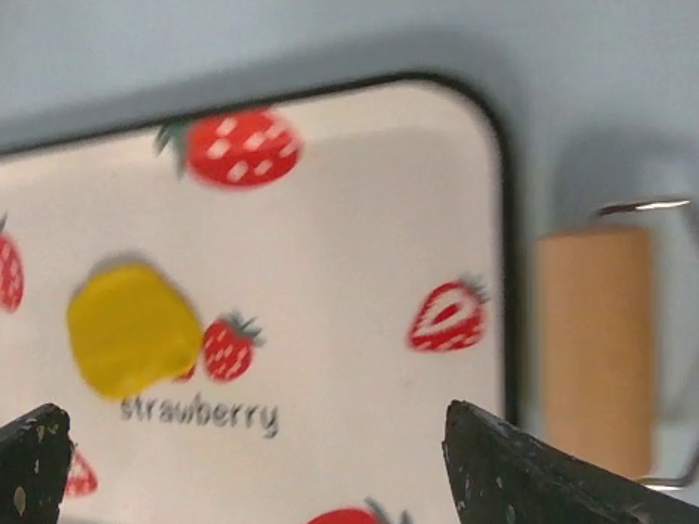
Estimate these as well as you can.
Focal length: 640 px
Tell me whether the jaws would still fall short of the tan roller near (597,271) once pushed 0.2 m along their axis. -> No.
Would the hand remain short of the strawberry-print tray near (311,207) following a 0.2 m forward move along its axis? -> No.
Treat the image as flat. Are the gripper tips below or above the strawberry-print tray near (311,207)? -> Below.
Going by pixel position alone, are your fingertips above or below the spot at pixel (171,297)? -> Below.
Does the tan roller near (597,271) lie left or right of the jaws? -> Right.
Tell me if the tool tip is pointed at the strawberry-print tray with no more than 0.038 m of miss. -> No.
